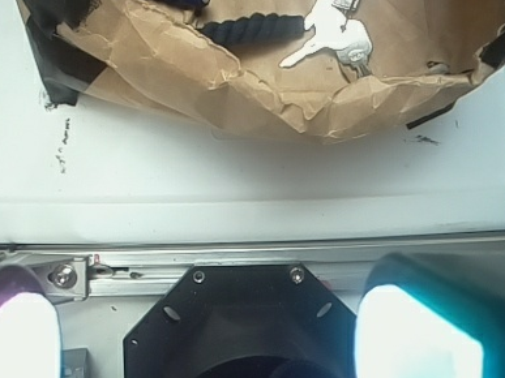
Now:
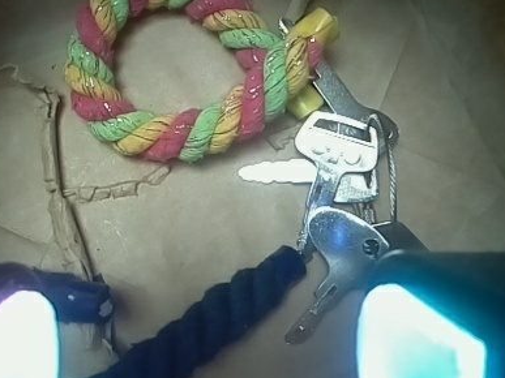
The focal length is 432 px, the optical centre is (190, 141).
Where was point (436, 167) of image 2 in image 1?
[393, 9]
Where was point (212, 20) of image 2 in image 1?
out of view
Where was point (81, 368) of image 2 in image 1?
hidden
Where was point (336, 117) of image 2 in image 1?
out of view
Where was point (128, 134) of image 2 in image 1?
out of view
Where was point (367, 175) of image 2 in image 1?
out of view
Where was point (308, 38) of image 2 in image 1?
out of view
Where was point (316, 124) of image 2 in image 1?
out of view
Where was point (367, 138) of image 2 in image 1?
out of view
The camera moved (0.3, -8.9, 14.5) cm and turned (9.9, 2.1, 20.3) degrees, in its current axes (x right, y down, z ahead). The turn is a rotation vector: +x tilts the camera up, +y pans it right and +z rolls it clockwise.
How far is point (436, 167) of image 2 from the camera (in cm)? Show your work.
Match in image 1: (393, 9)
Lens distortion: too large to triangulate
Depth by eye ≈ 16.1 cm
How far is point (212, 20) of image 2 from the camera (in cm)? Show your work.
Match in image 1: out of view, so can't triangulate
Depth by eye ≈ 16.4 cm
